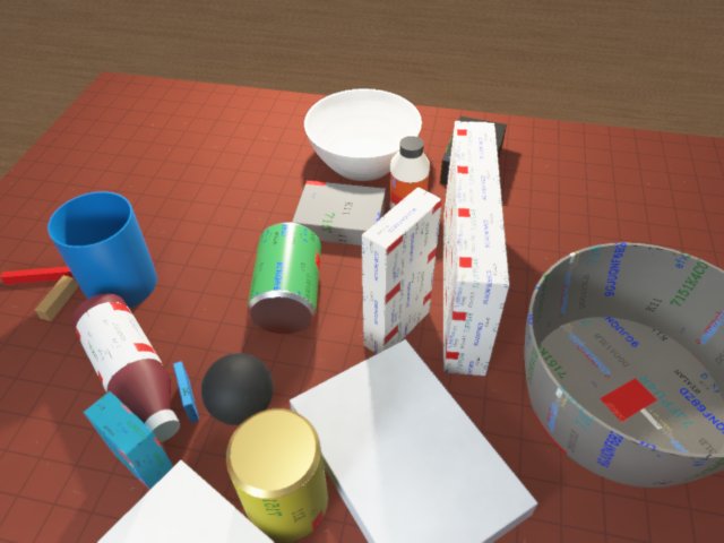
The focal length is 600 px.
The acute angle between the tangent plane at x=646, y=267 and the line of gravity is 7 deg.
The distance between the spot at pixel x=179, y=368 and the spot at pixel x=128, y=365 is 49 millimetres.
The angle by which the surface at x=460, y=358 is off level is 90 deg.
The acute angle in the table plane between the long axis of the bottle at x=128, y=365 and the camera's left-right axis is 54 deg.
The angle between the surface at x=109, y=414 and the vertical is 90 deg.
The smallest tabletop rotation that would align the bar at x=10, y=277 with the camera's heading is 85 deg.
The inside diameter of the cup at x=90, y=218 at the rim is 83 millimetres.
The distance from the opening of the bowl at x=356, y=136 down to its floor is 64 millimetres.
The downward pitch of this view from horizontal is 48 deg.
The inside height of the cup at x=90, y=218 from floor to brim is 105 millimetres.
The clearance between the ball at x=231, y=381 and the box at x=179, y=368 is 10 millimetres.
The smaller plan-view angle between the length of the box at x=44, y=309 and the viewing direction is 18 deg.
